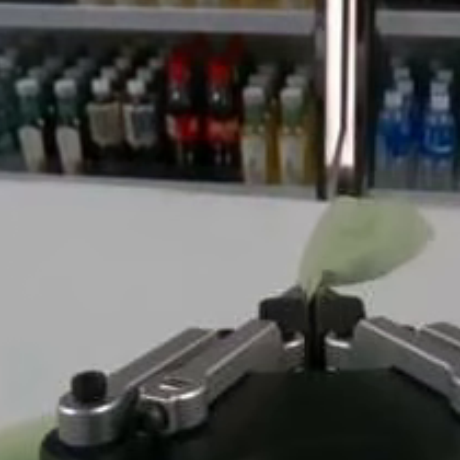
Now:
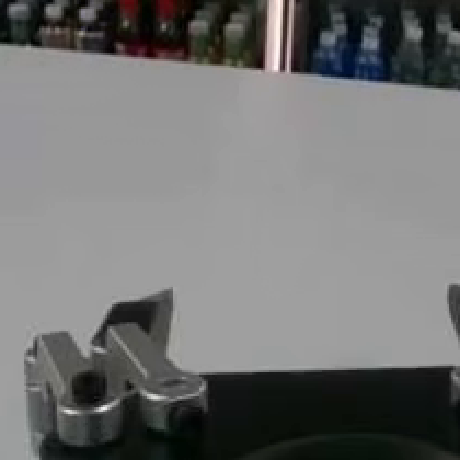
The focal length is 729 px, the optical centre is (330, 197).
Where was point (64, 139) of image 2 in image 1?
[81, 334]
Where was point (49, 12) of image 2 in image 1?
[96, 86]
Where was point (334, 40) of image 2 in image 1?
[399, 100]
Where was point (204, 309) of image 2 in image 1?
out of view
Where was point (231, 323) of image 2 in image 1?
out of view
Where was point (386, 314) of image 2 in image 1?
out of view
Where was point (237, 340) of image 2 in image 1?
out of view
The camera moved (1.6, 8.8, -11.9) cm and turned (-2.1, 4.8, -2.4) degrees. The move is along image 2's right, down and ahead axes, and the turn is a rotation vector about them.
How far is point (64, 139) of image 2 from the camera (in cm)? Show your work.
Match in image 1: (81, 334)
Lens distortion: small
Corrected for the turn = (81, 334) rotated by (2.1, -4.8, 2.4) degrees = (7, 298)
Shift in y = 298 - 139 = 159 px
Pixels from centre = 298 - 197 = 101 px
Depth = (focal length * move down - pixels from centre * move ahead) / shift = (729 * 8.8 - 101 * (-11.9)) / 159 = (6415.2 - (-1201.9)) / 159 = 7617.1 / 159 = 47.9 cm
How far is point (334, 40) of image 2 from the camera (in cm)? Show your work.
Match in image 1: (399, 100)
Lens distortion: small
Corrected for the turn = (399, 100) rotated by (2.1, -4.8, 2.4) degrees = (343, 75)
Shift in y = 75 - 40 = 35 px
Pixels from centre = 75 - 197 = -122 px
Depth = (focal length * move down - pixels from centre * move ahead) / shift = (729 * 8.8 - (-122) * (-11.9)) / 35 = (6415.2 - 1451.8) / 35 = 4963.4 / 35 = 141.8 cm
